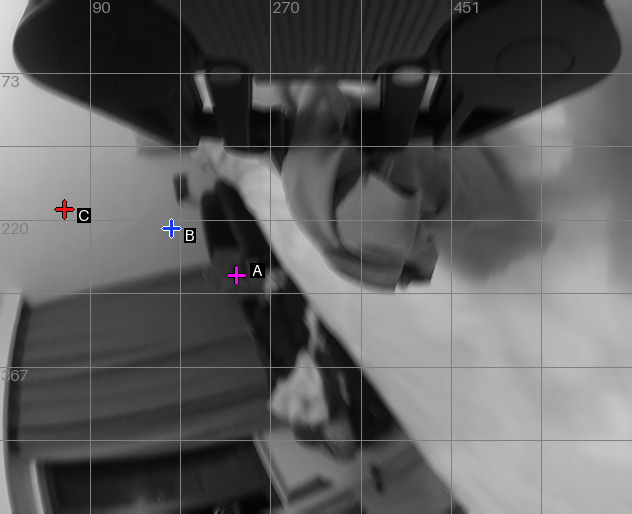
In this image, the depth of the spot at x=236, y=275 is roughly six feet.
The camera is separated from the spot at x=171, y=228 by seven feet.
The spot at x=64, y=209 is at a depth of five feet.
